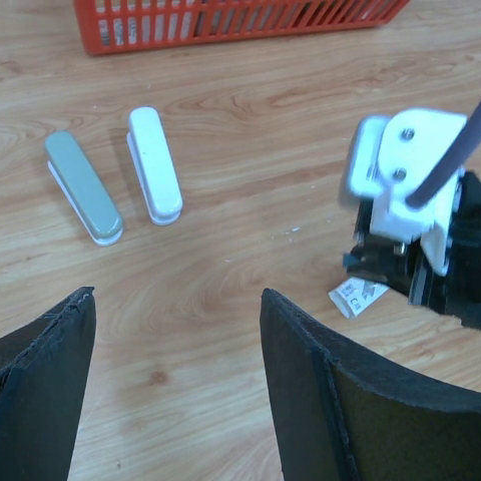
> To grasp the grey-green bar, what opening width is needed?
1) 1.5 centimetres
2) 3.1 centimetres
2
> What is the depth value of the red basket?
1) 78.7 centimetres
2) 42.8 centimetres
2
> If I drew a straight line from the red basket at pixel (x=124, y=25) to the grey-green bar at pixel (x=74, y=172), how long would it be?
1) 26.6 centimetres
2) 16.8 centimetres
2
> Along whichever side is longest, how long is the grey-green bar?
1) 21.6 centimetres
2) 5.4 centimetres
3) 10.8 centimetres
3
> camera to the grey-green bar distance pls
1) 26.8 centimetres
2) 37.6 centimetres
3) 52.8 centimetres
2
